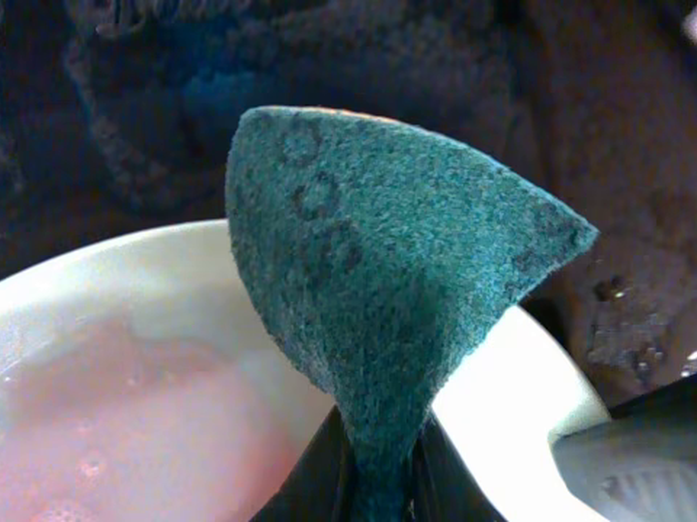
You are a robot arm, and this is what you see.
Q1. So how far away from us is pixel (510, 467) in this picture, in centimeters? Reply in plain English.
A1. The camera's distance to pixel (510, 467) comes out to 12.0cm.

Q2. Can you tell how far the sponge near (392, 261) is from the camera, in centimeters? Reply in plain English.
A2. In this image, the depth of the sponge near (392, 261) is roughly 8.0cm.

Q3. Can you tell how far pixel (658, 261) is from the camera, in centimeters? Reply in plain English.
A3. Pixel (658, 261) has a depth from the camera of 14.8cm.

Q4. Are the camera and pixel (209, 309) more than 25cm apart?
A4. nope

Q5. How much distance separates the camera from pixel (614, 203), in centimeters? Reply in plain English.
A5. Pixel (614, 203) appears at a camera distance of 14.8cm.

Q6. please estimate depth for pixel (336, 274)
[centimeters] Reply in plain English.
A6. The distance between the lens and pixel (336, 274) is 8.2cm.

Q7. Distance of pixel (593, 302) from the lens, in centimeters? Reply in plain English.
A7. The distance between the lens and pixel (593, 302) is 13.9cm.

